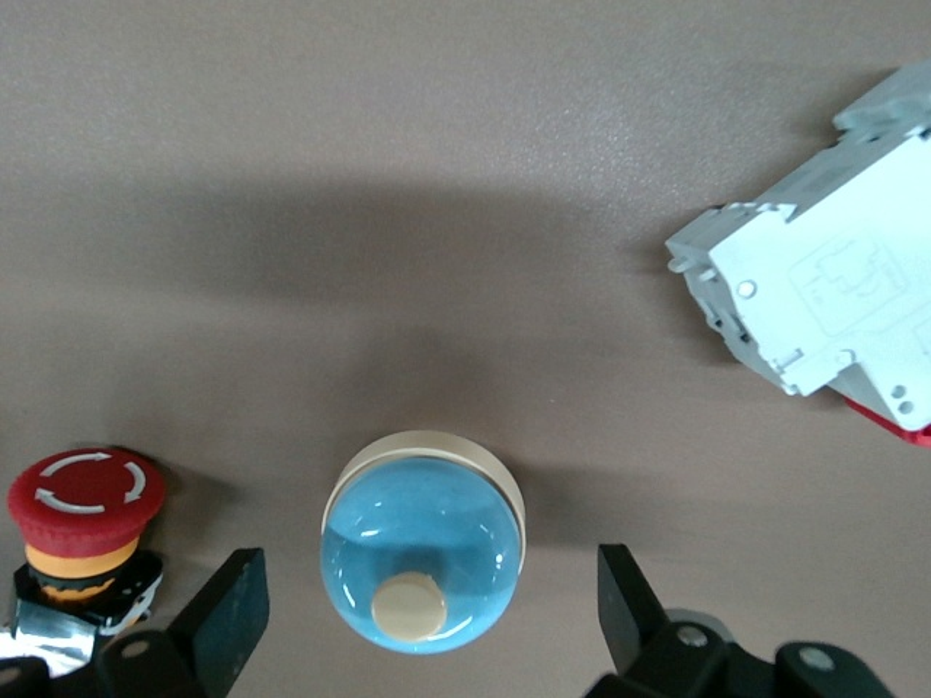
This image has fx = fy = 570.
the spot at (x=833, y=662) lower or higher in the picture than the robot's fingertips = Lower.
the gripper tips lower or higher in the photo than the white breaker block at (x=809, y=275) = Lower.
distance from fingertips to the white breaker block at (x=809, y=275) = 12.2 cm.
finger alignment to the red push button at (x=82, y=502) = Left 9.8 cm, up 1.8 cm.
